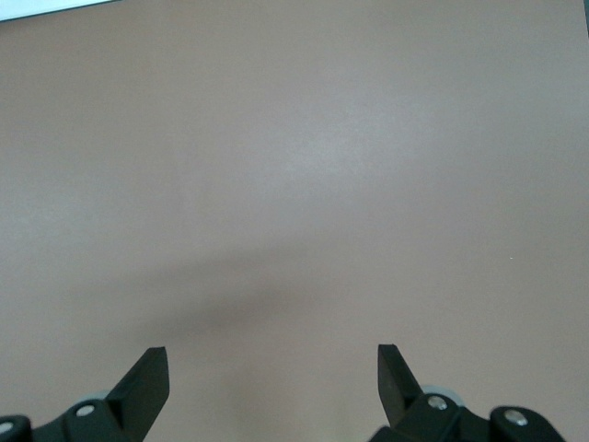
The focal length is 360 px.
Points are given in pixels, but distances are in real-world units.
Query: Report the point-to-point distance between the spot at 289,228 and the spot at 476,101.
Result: 401mm
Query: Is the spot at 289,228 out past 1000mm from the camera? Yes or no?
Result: No
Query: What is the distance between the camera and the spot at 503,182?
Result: 639mm
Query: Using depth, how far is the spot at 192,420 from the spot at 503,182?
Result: 724mm
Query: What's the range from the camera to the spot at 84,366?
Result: 656mm
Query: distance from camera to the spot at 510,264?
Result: 652mm
